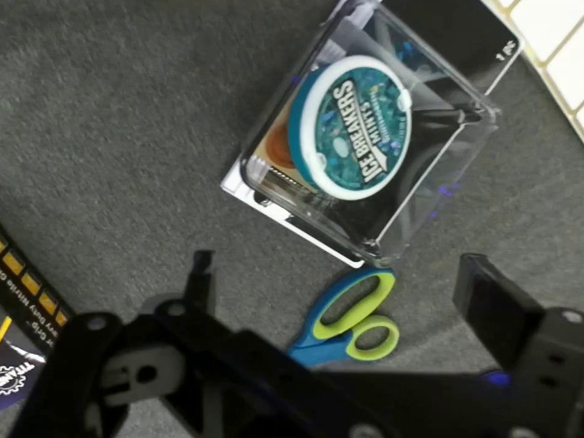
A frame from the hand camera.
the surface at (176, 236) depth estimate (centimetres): 31.1
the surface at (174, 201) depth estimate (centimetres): 30.2
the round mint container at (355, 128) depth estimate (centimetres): 25.0
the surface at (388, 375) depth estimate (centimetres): 9.7
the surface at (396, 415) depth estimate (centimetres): 8.4
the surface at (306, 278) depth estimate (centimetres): 35.1
